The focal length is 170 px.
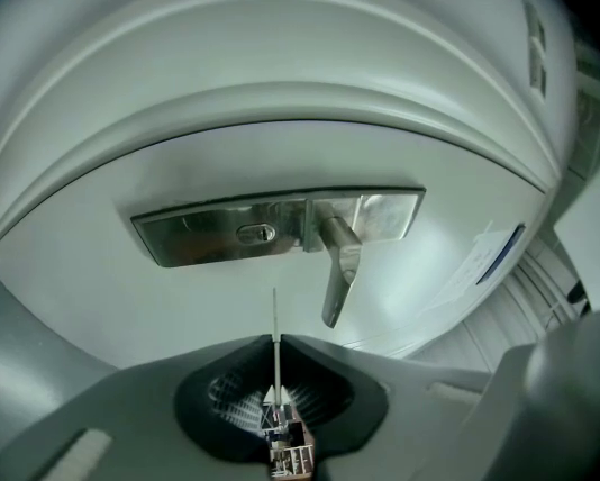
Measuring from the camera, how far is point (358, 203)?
0.528 feet

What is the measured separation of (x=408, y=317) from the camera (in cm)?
45.2

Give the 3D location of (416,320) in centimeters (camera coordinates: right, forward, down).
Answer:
(41.3, 50.6, 26.9)

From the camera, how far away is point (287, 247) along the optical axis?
0.571 ft

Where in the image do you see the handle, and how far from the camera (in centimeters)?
(343, 271), 13.2 centimeters

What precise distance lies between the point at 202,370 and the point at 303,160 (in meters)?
0.152

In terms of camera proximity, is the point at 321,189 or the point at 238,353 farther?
the point at 321,189

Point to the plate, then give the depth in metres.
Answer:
[190,239], 0.145 metres

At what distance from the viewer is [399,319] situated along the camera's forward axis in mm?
442

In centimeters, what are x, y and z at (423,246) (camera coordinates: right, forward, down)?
(19.6, 24.5, 0.7)

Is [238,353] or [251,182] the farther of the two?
[251,182]

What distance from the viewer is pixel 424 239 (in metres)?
0.235

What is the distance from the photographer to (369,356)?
0.071 meters

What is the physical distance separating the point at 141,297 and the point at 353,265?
0.284m

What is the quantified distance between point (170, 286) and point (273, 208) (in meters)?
0.173

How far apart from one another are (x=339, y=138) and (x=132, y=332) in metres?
0.474

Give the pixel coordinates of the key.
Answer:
[275,323]

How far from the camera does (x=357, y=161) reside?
0.472 ft

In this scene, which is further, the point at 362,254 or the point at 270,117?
the point at 362,254

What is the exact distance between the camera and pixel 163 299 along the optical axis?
189 millimetres
